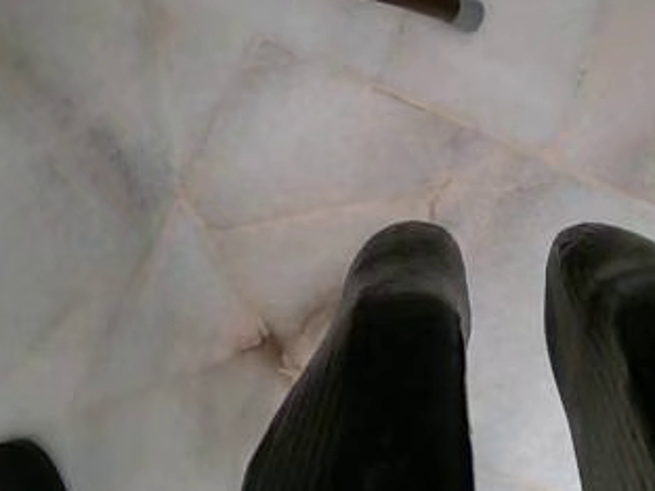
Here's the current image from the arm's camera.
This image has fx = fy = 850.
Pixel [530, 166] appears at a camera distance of 26.2 in.
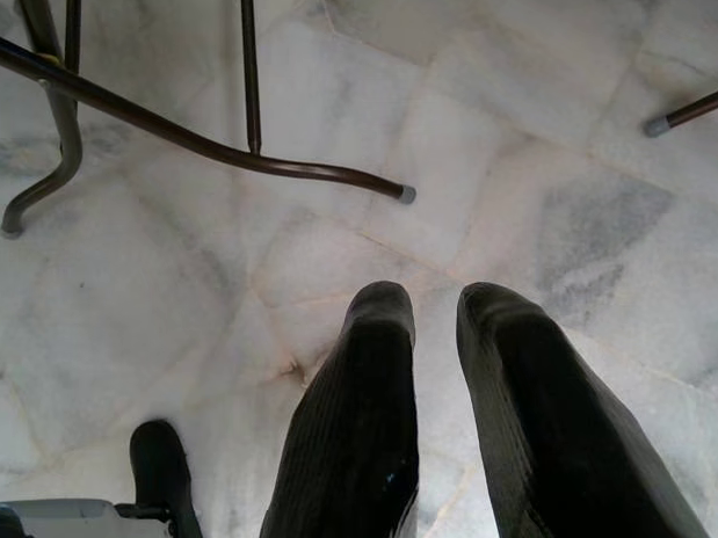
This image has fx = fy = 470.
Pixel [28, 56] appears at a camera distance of 15.9 in.
